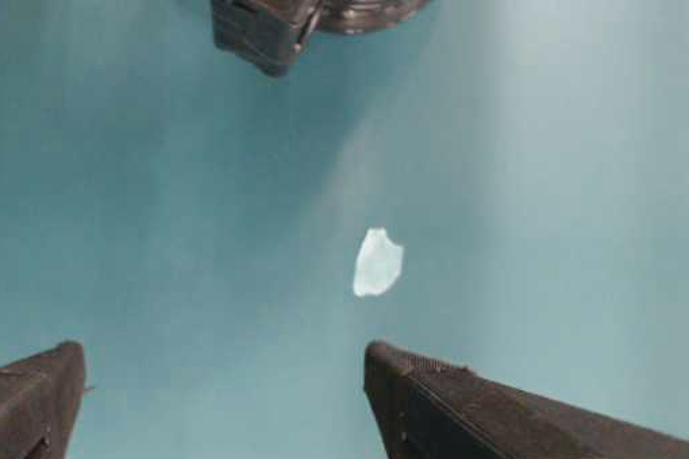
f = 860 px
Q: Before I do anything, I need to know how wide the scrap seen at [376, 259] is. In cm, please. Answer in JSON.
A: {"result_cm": 1.2}
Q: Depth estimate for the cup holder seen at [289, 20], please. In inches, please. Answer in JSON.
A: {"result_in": 6.8}
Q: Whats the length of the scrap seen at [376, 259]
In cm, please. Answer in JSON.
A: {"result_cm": 1.9}
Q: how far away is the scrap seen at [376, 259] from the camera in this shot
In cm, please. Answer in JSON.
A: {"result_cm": 23.4}
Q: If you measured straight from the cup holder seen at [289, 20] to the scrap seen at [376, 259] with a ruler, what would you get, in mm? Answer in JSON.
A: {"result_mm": 80}
